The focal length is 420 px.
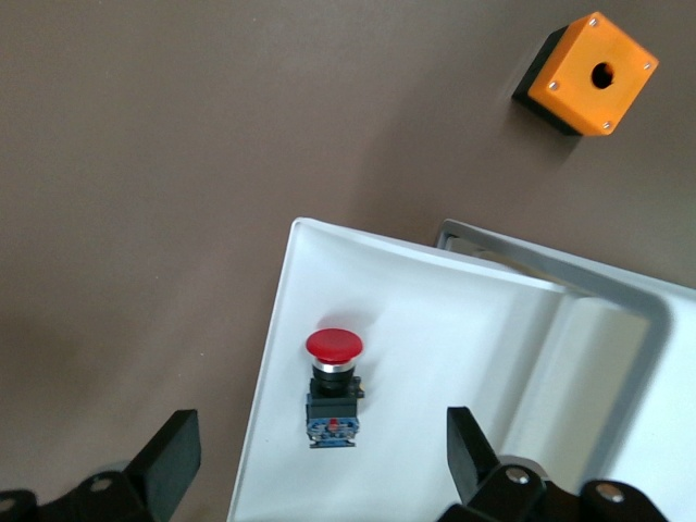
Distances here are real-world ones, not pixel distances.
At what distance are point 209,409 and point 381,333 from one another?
27.5 centimetres

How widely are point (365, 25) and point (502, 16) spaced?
132 mm

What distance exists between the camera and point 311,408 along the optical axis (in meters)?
0.282

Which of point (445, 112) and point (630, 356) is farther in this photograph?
point (445, 112)

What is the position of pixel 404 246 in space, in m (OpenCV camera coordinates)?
(0.030, -0.009, 0.239)

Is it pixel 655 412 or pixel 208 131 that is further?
pixel 208 131

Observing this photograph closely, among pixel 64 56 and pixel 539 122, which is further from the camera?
pixel 539 122

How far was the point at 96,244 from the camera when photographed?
414mm

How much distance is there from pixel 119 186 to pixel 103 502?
0.371 meters

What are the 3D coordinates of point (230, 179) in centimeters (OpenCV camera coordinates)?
(-11.8, -8.1, 41.1)

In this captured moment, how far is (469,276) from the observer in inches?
11.66

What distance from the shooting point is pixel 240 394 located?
47.2cm

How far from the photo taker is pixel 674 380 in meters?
0.165

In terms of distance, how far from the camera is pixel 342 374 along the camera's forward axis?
0.276 meters

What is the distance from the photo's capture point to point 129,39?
370mm

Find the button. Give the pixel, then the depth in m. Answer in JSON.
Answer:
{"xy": [332, 386], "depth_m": 0.280}

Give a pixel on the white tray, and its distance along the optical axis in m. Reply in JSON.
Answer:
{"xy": [435, 325], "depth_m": 0.304}

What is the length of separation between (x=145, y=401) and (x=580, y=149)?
1.780ft

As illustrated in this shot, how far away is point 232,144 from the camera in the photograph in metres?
0.402
